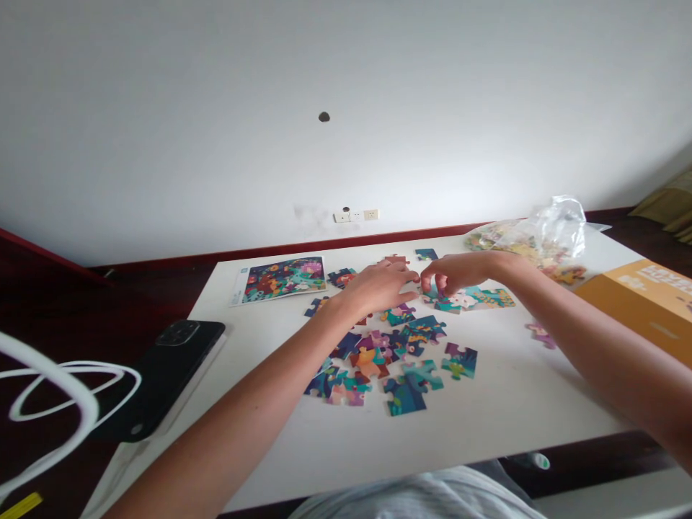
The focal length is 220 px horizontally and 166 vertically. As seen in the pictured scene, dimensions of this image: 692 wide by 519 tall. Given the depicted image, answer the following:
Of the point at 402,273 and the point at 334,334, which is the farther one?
the point at 402,273

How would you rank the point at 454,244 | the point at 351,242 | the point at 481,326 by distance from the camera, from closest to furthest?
the point at 481,326
the point at 454,244
the point at 351,242

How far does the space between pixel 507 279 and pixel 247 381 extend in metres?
0.33

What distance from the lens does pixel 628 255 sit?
0.39 m

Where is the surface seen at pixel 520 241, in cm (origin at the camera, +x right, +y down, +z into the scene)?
(36.2, -5.0, 41.6)

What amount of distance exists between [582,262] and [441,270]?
33.3cm

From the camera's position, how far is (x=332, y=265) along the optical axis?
486 millimetres

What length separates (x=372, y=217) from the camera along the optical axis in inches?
53.74

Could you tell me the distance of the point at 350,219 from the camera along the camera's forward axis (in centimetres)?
136.8

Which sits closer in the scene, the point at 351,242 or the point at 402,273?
the point at 402,273

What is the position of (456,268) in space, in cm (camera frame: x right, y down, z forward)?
(15.3, 1.6, 29.0)

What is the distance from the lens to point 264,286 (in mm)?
471

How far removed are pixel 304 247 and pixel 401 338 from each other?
4.365ft

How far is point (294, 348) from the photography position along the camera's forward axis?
0.27 metres

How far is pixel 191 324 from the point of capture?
1.228 feet

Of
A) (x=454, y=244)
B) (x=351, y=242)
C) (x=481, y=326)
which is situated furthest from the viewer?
(x=351, y=242)

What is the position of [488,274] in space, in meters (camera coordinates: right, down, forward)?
(0.176, 0.024, 0.254)

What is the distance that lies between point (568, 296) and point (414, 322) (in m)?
0.21

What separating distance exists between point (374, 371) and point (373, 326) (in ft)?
0.27

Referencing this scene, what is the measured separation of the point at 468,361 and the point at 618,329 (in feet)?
0.57

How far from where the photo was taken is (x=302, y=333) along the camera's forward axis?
0.28 meters

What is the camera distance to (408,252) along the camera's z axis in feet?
1.59

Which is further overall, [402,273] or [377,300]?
[402,273]
